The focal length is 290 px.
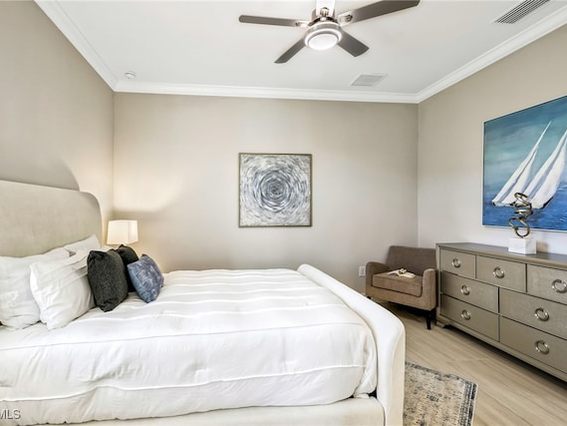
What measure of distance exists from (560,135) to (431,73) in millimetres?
1429

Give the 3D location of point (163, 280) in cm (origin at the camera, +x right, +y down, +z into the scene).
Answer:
(-94, 53, 223)

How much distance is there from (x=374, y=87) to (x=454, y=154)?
125 cm

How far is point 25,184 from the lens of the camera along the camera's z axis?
1.74 meters

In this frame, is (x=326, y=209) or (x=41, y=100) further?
(x=326, y=209)

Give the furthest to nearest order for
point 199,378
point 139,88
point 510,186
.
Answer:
point 139,88 → point 510,186 → point 199,378

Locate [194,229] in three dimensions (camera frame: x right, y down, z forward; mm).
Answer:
(-1092, 208, 3498)

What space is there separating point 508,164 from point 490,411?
6.83ft

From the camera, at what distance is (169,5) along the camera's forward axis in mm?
2091

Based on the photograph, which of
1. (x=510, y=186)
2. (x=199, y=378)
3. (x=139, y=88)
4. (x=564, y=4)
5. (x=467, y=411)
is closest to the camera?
(x=199, y=378)

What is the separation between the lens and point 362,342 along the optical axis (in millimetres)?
1482

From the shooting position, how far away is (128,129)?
3.35 metres

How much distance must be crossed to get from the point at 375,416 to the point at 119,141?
3.56 metres

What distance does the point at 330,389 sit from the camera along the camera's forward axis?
1409mm

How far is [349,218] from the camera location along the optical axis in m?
3.87

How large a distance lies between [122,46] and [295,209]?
8.10 ft

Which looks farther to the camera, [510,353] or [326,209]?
[326,209]

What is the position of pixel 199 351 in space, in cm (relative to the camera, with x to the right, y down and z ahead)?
(-40, 65, 134)

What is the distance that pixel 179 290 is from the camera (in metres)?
2.02

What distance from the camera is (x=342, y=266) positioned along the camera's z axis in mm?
3850

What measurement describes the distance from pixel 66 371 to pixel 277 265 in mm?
2606

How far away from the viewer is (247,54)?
279cm

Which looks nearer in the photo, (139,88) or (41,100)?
(41,100)
